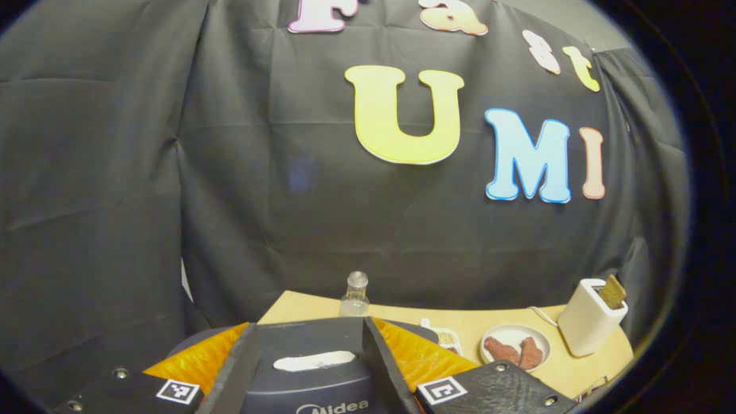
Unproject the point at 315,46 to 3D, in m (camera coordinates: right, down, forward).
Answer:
(-0.129, -0.558, 0.623)

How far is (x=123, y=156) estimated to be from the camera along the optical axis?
423 millimetres

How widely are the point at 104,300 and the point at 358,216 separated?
776mm

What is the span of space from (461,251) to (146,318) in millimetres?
995

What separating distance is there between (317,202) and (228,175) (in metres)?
0.29

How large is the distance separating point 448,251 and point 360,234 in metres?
0.27

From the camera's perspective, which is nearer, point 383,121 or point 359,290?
point 359,290

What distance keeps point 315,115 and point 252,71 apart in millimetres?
283

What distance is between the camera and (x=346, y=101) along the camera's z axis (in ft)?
2.13

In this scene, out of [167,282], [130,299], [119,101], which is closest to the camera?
[119,101]

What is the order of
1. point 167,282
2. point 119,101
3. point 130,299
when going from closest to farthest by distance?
point 119,101 < point 130,299 < point 167,282

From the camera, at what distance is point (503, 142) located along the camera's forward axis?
2.202 feet

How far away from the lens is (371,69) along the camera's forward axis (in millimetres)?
634

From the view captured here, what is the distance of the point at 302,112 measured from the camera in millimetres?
652

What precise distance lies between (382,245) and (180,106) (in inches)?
32.18

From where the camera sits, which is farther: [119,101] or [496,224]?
[496,224]

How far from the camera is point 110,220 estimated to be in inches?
15.59

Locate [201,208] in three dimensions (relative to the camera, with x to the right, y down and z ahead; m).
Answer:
(-0.520, 0.008, 0.680)

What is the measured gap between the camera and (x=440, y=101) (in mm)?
647

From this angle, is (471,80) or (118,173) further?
(471,80)

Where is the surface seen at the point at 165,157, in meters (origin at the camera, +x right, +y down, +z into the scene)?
(-0.600, -0.176, 0.574)

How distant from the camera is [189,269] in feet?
2.38

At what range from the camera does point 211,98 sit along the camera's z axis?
2.032ft
